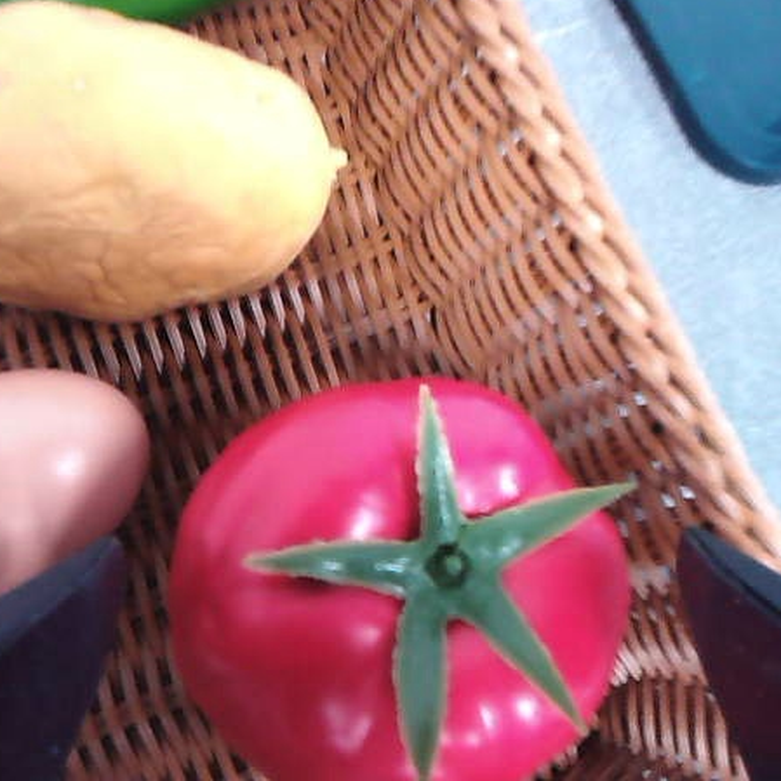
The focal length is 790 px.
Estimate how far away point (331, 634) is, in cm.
12.0
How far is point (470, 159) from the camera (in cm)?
18.5
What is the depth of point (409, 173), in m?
0.205
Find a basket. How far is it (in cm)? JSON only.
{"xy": [473, 254], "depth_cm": 19.1}
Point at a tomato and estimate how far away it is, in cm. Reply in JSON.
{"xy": [289, 660], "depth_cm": 12.0}
